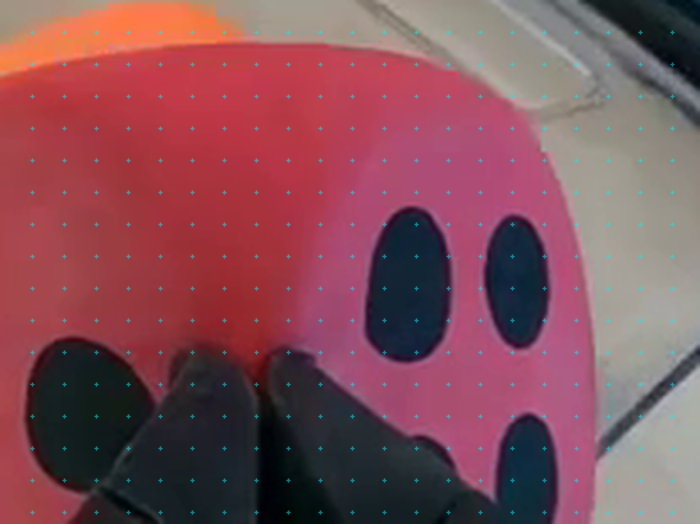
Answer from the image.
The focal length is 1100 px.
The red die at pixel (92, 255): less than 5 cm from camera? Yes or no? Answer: No.
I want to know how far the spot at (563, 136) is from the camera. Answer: 34.1 cm.
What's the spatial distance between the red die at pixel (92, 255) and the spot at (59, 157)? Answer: 1.2 cm.
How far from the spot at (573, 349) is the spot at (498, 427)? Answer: 2.1 cm.
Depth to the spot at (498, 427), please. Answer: 14.0 cm.
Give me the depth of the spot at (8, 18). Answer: 33.5 cm.
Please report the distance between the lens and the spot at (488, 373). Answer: 13.9 cm.
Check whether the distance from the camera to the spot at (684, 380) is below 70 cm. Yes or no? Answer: Yes.
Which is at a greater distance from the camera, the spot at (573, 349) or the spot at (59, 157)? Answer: The spot at (573, 349).
